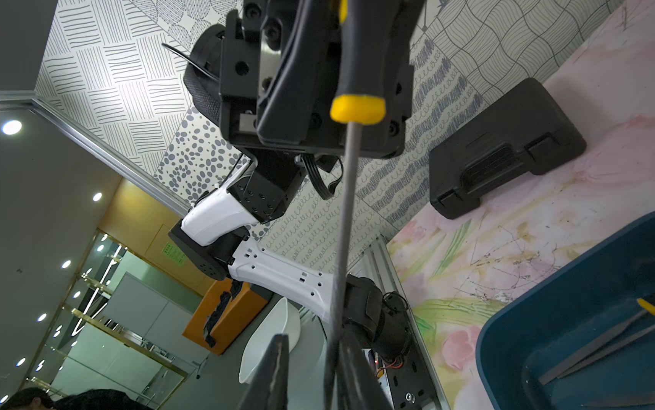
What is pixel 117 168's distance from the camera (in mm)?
637

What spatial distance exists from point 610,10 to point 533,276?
1.973 feet

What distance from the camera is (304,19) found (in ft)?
0.237

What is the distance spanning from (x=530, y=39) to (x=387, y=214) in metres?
0.477

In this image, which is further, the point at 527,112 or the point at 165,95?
the point at 165,95

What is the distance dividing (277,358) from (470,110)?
705mm

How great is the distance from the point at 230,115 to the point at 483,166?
492 mm

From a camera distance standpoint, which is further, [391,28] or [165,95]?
[165,95]

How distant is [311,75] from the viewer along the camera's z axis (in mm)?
86

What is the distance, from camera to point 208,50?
0.610 ft

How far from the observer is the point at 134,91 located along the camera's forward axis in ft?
1.903

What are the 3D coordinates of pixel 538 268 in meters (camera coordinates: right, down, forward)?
(0.283, 0.079, 0.369)

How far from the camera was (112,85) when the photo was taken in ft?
1.879

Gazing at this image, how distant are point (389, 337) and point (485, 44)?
1.987 ft

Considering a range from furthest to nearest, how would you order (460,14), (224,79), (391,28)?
(460,14) > (224,79) > (391,28)

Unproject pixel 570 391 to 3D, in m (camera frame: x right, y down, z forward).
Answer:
(0.240, 0.173, 0.278)

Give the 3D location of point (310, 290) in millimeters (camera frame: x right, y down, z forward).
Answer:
(-29, 129, 419)

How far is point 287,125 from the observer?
10.7cm

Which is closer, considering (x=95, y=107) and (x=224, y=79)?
(x=224, y=79)

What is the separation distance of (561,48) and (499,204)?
1.308 ft

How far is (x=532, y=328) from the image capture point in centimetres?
31.0

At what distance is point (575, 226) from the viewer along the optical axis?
0.364 metres

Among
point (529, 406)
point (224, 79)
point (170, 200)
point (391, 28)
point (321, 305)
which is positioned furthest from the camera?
point (170, 200)
